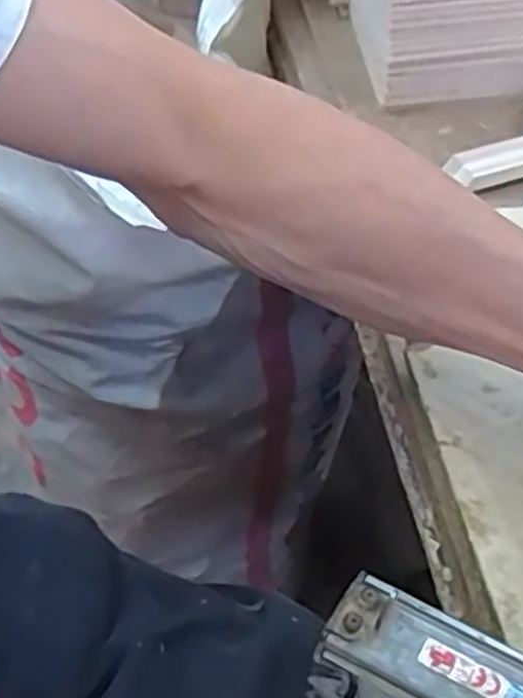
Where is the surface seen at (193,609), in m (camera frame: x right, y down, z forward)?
(-0.027, 0.108, 0.329)

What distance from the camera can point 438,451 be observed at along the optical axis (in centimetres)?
34.7

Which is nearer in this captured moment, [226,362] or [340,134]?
[340,134]

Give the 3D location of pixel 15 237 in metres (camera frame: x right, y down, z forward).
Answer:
(-0.172, -0.077, 0.602)

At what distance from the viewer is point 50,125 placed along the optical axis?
302mm

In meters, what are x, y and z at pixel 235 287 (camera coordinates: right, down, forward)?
(-0.018, -0.046, 0.628)

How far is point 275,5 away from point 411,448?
1.372 ft

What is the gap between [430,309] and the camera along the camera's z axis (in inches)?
11.94

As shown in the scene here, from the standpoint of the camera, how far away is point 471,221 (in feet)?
0.965

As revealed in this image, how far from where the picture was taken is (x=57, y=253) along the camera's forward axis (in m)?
0.569

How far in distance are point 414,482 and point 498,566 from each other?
0.269 ft

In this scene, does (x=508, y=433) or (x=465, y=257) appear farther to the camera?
(x=508, y=433)

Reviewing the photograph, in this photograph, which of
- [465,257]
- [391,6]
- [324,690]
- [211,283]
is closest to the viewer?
[324,690]

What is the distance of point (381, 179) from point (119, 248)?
0.282 m

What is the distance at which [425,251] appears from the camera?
11.62 inches

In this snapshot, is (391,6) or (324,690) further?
(391,6)

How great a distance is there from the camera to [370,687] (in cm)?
25.1

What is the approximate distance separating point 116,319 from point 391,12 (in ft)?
0.935

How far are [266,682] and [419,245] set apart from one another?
171 mm

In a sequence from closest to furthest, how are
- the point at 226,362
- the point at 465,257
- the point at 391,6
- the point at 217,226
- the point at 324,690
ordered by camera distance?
the point at 324,690
the point at 465,257
the point at 217,226
the point at 391,6
the point at 226,362

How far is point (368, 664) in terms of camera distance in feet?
0.832

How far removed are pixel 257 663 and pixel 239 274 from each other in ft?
1.142

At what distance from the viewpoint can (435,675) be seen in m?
0.248
